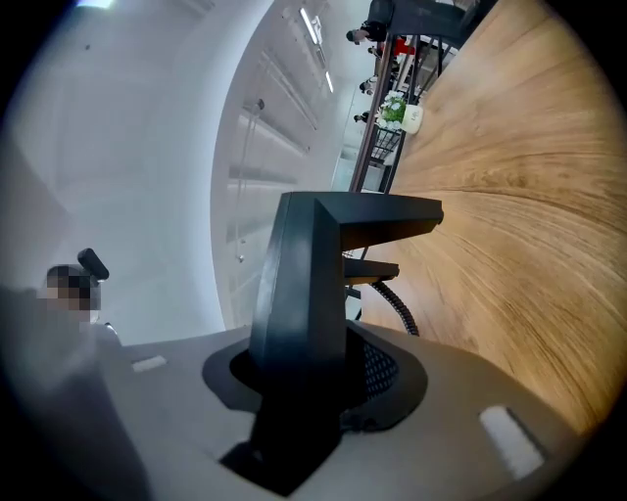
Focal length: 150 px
Need to know the nearer one: pixel (228,327) or pixel (382,256).
Answer: pixel (382,256)
depth of pixel (420,131)
No need to be exact.
Answer: 44cm
depth of pixel (187,192)
No need to be exact.
Answer: 124cm
Pixel (189,164) and pixel (420,131): distance? No need to be exact.
Answer: 191cm
I want to know how far pixel (230,121) is from the camera. No need to be exact.
Answer: 102cm
Kindly provide the distance between pixel (230,121) and pixel (382,256). No need to be exact.
Answer: 169cm
Okay, how far behind pixel (189,164) does pixel (221,306) sit? No need to be exact.
Answer: 67cm
What is the true 3D distance from pixel (187,192) to pixel (228,327)? No need to be exact.
Answer: 208cm
